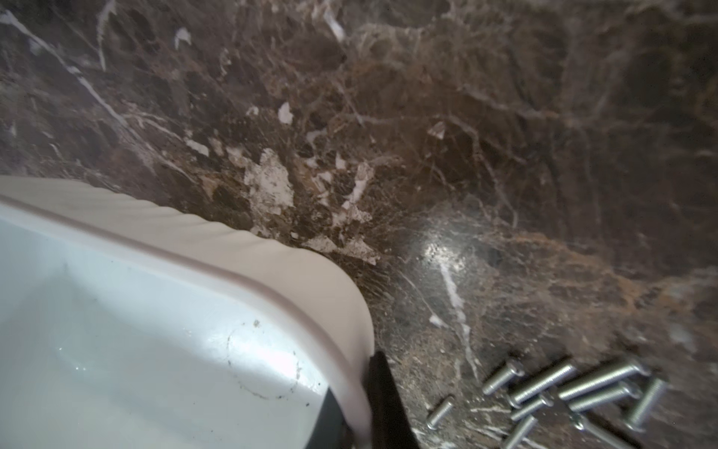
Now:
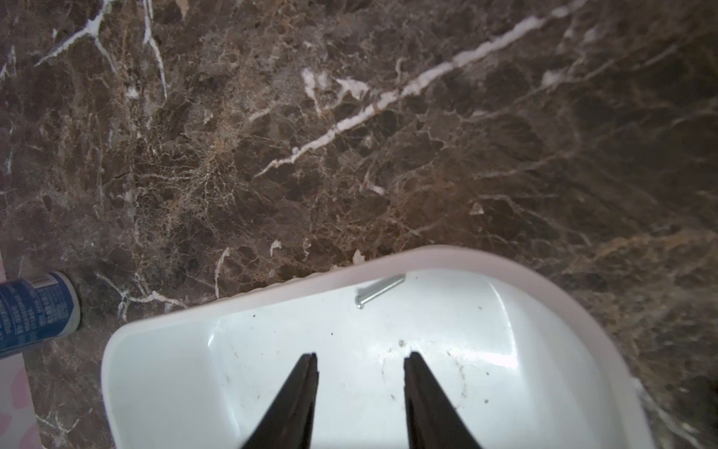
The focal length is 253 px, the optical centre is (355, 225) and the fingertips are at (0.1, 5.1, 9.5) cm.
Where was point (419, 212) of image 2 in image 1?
[375, 95]
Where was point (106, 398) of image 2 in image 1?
out of view
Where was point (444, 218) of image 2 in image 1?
[398, 119]
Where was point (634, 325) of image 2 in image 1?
[495, 298]
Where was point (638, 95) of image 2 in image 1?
[708, 93]
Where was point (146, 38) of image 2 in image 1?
out of view
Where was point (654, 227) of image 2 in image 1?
[576, 241]
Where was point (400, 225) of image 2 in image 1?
[346, 99]
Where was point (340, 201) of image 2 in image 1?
[281, 17]
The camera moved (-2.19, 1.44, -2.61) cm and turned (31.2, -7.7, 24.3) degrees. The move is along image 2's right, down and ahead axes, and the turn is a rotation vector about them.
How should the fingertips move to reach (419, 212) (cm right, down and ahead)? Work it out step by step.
Match in image 1: (375, 95)
Lens distortion: small
Without the rotation = (375, 95) rotated by (-31.2, 7.7, -24.3) degrees = (383, 235)
Parallax in x = 383 − 419 = -36 px
Pixels from centre = 383 − 355 = 28 px
Depth = (focal length × move right − pixels from centre × move ahead) ÷ parallax = (253 × (-2.19) − 28 × (-2.61)) ÷ (-36) = (-554.07 − (-73.08)) ÷ (-36) = -480.99 ÷ (-36) = 13.4 cm
Right of the camera = (x − centre x) × depth ÷ focal length = (419 − 355) × 13.4 ÷ 253 = 3.4 cm
Down from the camera = (y − centre y) × depth ÷ focal length = (212 − 225) × 13.4 ÷ 253 = -0.7 cm
From the fingertips = (right, down, depth) − fingertips = (3.4, -0.7, 13.4) − (0.1, 5.1, 9.5) = (3.3, -5.8, 3.9) cm
If I closed now, would that point be between the fingertips? no
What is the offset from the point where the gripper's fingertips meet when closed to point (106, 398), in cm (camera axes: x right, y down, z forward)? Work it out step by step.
Match in image 1: out of view, so can't triangulate
Depth ≈ 14.3 cm
Right of the camera ≈ -14.2 cm
Down from the camera ≈ 9.2 cm
From the fingertips = (right, down, depth) − fingertips = (-14.2, 9.2, 14.3) − (0.1, 5.1, 9.5) = (-14.3, 4.1, 4.8) cm
If I closed now, would that point be between the fingertips? no
